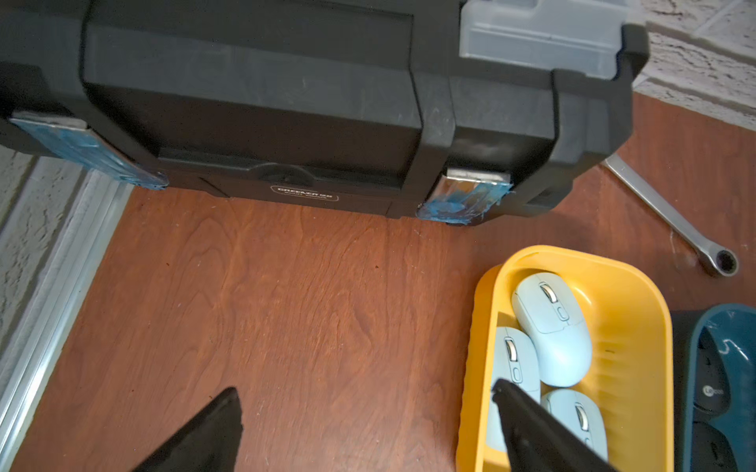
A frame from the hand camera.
Whether the yellow box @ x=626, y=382 is to the gripper's right. Answer in JSON.
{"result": true}
What is the projected distance from the fingertips to the yellow box along the approach direction? In inches, please. Answer in JSON.
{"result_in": 4.3}
